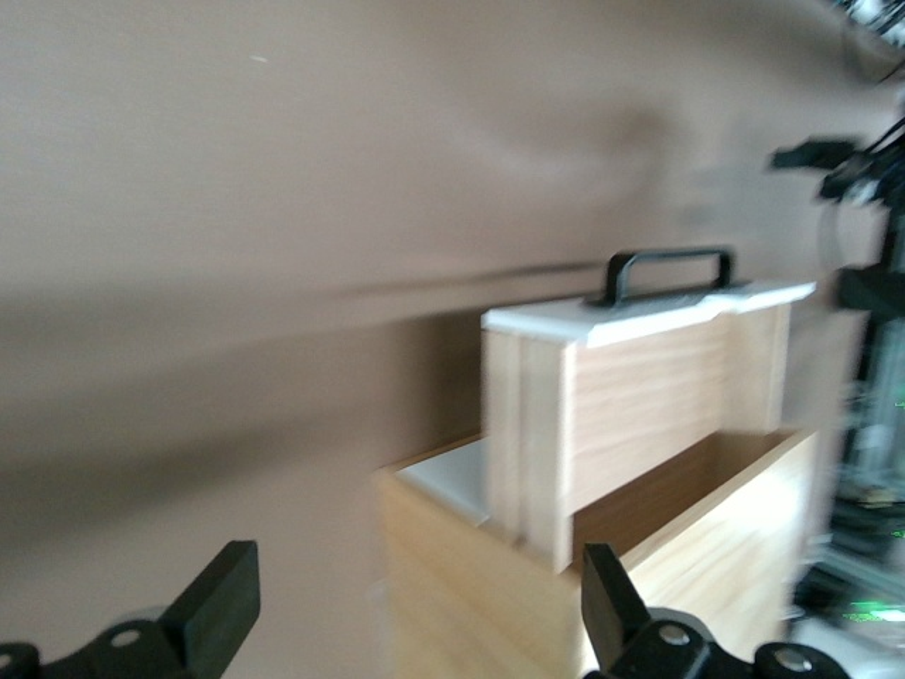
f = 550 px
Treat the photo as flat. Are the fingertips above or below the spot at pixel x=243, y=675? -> Above
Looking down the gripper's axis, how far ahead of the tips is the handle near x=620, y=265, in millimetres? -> 189 mm
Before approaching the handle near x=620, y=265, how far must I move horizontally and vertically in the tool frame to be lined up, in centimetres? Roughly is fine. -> Right: 11 cm, up: 10 cm
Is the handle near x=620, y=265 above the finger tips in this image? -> Yes
